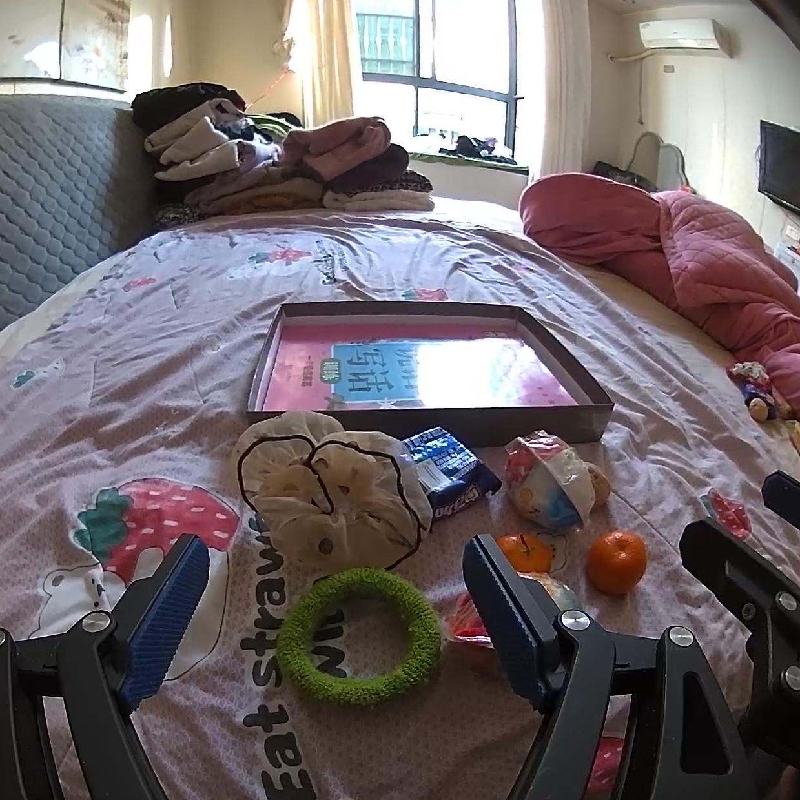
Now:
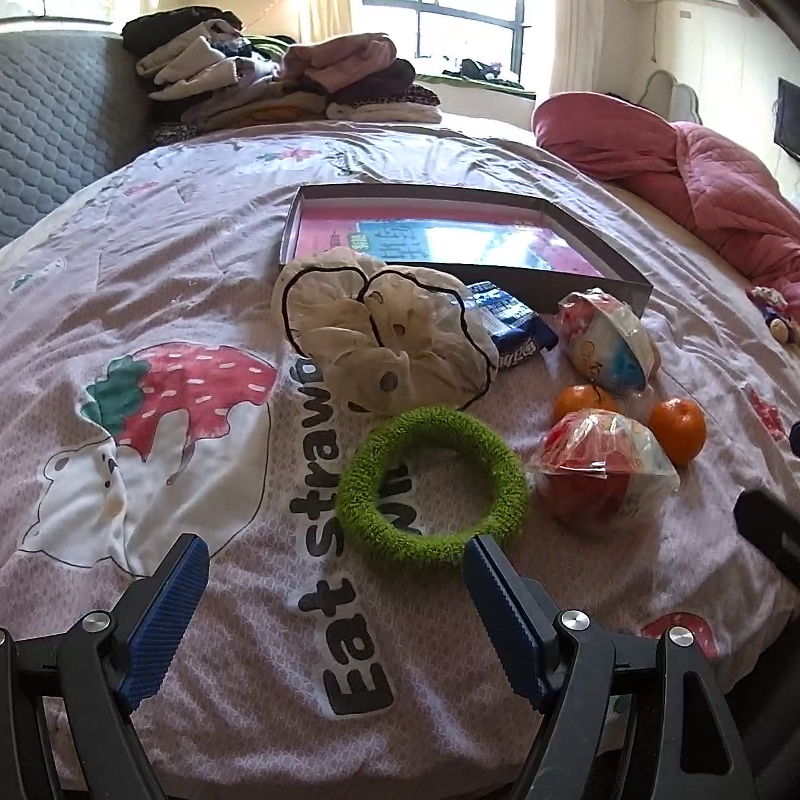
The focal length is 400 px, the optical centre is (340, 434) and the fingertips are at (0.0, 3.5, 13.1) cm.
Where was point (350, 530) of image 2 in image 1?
[283, 671]
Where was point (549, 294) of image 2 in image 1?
[502, 428]
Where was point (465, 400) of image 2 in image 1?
[398, 557]
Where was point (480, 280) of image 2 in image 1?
[431, 426]
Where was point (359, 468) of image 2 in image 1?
[295, 622]
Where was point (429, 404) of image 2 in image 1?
[360, 565]
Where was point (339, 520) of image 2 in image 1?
[277, 660]
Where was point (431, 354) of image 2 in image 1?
[367, 517]
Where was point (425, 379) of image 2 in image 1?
[364, 536]
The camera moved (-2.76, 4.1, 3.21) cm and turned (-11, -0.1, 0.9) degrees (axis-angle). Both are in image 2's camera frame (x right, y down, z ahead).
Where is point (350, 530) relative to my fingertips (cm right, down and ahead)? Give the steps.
Same point in image 1: (283, 671)
Lens distortion: too large to triangulate
Depth by eye ≈ 14.4 cm
Right of the camera = (x − centre x) × depth ÷ focal length = (350 − 340) × 14.4 ÷ 400 = 0.4 cm
Down from the camera = (y − centre y) × depth ÷ focal length = (530 − 434) × 14.4 ÷ 400 = 3.5 cm
Offset = (right, down, depth) − fingertips = (0.4, 3.5, 14.4) − (0.0, 3.5, 13.1) = (0.4, 0.0, 1.3) cm
Would the fingertips close on that exact spot? maybe
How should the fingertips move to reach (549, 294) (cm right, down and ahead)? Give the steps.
Same point in image 1: (502, 428)
Lens distortion: too large to triangulate
Depth by eye ≈ 25.0 cm
Right of the camera ≈ 15.2 cm
Down from the camera ≈ -10.2 cm
Offset = (right, down, depth) − fingertips = (15.2, -10.2, 25.0) − (0.0, 3.5, 13.1) = (15.2, -13.7, 11.9) cm
Would the fingertips close on that exact spot? no
